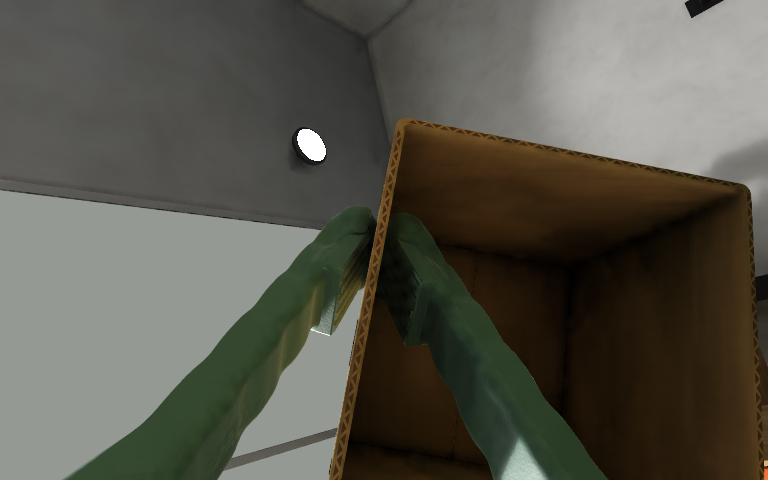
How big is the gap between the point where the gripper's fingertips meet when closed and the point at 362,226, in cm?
2.2

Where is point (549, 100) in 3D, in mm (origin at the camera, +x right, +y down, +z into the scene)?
(1051, -886, 2944)

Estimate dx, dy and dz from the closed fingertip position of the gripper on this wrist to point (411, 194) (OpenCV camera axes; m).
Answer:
(0.015, -0.022, 0.019)

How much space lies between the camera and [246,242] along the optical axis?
8.195ft

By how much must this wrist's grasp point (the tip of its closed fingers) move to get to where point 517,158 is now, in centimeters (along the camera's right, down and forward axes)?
(4.7, -2.9, -2.6)

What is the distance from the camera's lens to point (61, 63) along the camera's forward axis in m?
2.113

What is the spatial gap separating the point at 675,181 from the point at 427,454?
0.535 feet

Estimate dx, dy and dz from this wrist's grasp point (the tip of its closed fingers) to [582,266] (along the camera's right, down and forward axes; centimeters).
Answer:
(10.8, 1.1, 6.8)

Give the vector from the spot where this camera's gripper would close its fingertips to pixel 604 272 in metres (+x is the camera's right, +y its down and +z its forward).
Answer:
(0.108, 0.013, 0.044)

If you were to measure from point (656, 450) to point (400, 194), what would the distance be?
0.133 meters

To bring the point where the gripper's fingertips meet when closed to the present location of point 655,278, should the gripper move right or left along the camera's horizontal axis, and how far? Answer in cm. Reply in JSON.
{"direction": "right", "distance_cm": 11.0}

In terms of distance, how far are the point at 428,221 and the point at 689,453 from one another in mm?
133

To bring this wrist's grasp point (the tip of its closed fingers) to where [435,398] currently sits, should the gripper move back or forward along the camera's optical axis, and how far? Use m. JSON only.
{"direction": "forward", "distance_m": 0.057}

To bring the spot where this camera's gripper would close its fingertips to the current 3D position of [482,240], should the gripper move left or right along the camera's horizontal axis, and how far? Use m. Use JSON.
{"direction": "right", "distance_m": 0.054}

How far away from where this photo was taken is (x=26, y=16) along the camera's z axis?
2070mm

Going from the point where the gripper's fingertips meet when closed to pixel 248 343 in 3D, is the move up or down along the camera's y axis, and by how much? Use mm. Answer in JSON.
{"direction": "down", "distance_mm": 20}

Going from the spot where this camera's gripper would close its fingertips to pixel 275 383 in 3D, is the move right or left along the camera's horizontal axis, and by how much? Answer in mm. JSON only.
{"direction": "left", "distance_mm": 24}

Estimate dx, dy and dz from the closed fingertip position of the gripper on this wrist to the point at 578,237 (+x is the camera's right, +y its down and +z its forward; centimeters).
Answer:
(9.1, -0.4, 3.3)

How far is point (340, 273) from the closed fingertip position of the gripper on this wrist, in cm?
4.4

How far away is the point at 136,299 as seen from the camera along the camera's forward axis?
1995mm
